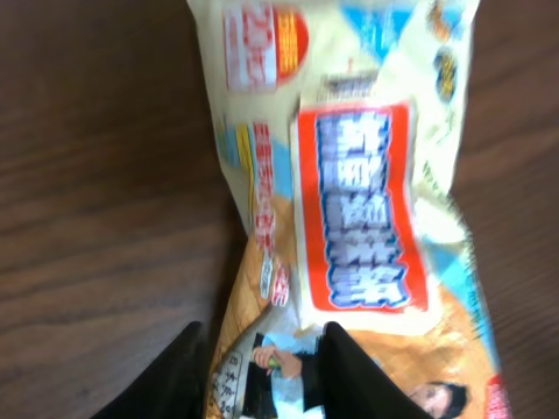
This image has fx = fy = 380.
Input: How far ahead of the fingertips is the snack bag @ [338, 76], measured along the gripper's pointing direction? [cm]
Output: Around 6.8 centimeters to go.
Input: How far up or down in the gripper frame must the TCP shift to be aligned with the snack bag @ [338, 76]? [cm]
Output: It's 5.6 centimeters up.
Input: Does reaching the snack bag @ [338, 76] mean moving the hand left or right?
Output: Should be right.
